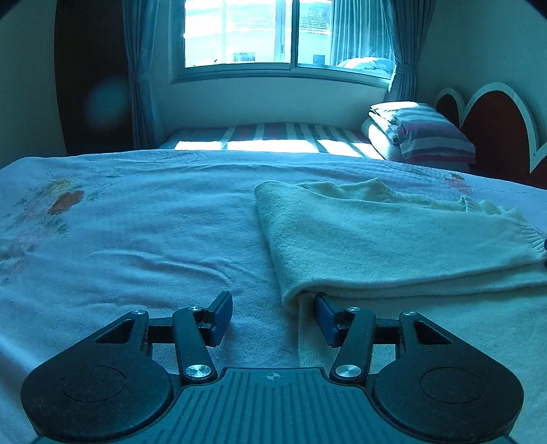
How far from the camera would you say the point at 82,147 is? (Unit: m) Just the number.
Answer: 1.717
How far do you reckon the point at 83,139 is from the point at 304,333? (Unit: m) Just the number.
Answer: 2.468
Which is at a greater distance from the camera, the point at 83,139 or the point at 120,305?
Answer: point at 83,139
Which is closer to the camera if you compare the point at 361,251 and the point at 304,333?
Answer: point at 304,333
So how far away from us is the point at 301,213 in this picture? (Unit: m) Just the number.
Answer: 0.210
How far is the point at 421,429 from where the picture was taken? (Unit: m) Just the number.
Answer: 0.038
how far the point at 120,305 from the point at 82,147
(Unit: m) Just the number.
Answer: 2.391
